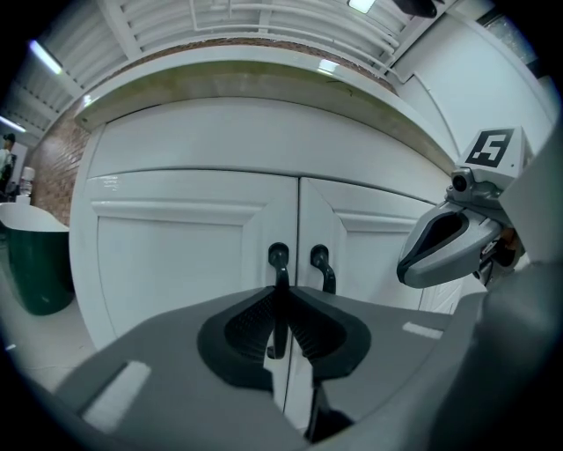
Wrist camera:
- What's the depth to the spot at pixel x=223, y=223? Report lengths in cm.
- about 10.4 cm
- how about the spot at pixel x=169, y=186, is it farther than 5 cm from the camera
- yes
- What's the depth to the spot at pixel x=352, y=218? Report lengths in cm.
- about 12.2 cm
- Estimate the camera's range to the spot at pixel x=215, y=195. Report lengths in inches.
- about 4.1 in
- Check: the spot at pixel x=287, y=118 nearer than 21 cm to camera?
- yes
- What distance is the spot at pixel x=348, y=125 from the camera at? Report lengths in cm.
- about 12.9 cm
